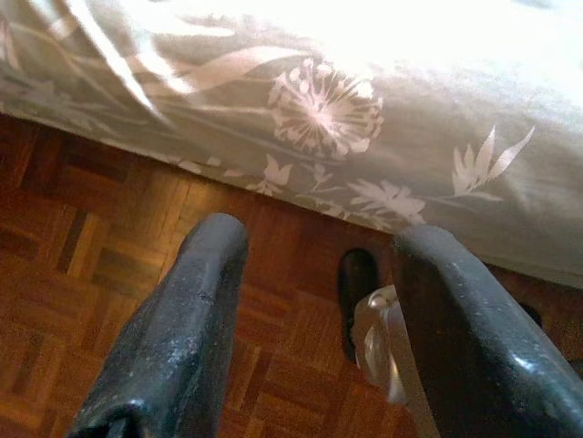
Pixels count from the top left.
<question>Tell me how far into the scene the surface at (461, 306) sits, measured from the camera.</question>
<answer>Approx. 0.066 meters.</answer>
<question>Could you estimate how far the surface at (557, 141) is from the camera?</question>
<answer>Approx. 0.245 meters.</answer>
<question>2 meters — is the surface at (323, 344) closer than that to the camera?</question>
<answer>Yep.</answer>
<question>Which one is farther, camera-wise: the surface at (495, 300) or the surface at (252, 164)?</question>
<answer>The surface at (252, 164).</answer>
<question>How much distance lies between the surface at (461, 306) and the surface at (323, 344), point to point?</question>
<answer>Approx. 0.680 meters.</answer>
